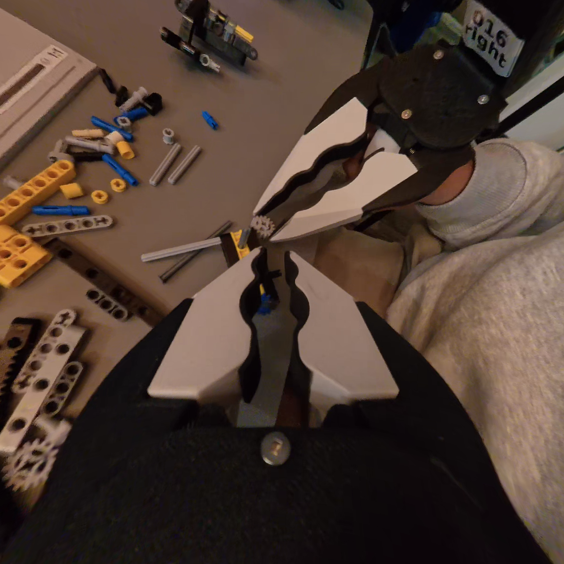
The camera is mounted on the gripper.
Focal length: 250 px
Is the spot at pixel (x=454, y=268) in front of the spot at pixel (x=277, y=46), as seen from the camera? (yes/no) Yes.
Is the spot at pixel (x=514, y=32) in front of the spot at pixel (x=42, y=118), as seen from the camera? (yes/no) Yes.
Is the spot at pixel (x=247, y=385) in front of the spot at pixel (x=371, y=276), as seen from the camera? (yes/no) Yes.
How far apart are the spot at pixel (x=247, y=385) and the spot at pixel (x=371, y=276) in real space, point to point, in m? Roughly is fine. 0.20 m.
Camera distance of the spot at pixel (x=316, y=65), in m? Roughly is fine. 0.28 m.
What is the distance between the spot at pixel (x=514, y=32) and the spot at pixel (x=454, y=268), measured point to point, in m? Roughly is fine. 0.15 m.
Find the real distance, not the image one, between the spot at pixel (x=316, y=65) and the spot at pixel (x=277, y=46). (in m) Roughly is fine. 0.05 m.
